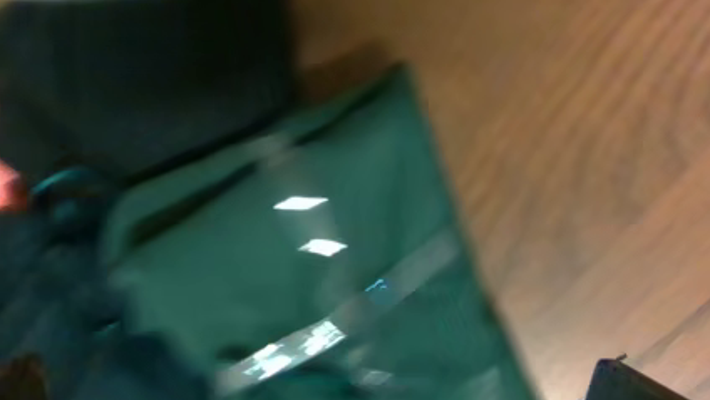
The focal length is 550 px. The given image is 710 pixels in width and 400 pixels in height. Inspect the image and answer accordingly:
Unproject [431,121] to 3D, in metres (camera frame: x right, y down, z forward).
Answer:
(0.034, -0.035, 0.247)

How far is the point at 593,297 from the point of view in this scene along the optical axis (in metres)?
0.243

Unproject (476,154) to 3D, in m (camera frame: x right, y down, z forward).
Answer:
(0.054, -0.020, 0.246)

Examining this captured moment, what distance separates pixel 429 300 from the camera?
0.238m

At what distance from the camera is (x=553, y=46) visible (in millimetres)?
243

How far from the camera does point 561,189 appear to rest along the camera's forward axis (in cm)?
24.4

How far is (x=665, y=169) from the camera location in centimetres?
24.1

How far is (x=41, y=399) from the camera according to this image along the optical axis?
8.8cm

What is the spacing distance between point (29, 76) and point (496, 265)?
0.236m

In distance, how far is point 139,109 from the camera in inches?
9.78

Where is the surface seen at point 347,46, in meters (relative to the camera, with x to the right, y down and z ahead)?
(-0.004, -0.071, 0.250)

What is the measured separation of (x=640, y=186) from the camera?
0.241m

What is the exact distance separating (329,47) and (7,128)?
0.524 feet

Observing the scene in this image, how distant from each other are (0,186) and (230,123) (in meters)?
0.116

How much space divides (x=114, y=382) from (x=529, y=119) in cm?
21.8

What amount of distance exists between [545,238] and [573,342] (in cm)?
4.7

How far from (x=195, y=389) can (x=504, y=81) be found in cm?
19.5

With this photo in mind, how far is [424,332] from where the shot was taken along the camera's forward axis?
238mm
